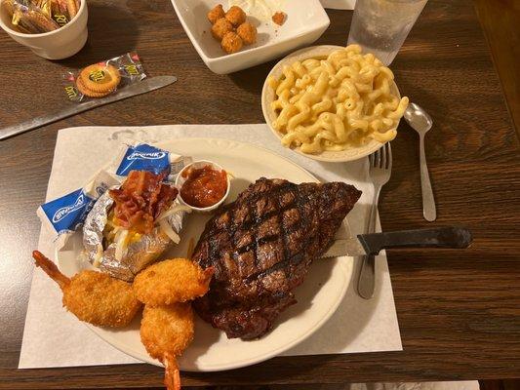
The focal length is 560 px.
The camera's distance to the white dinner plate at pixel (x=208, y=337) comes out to 58.7 cm.
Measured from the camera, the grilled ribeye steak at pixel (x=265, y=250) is 59.0 cm away.
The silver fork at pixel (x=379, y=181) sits 67.3 cm from the camera.
